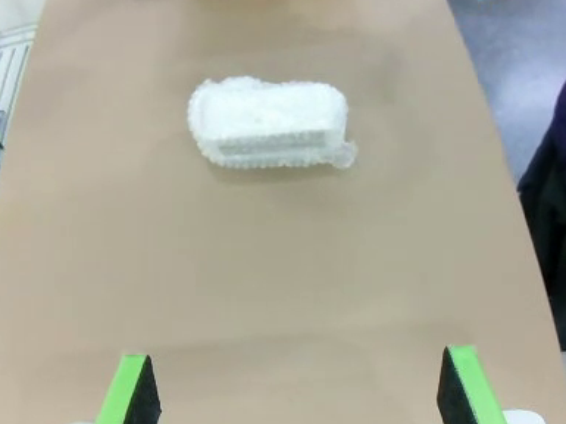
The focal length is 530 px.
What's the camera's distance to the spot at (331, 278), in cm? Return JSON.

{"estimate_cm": 50.7}

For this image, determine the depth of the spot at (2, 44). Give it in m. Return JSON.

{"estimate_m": 0.925}

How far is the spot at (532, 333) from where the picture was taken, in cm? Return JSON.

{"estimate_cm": 46.2}

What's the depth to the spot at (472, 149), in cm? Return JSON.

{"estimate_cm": 56.4}

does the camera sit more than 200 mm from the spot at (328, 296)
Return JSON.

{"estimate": true}

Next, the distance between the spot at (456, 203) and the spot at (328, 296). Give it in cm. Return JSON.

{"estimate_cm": 16.6}

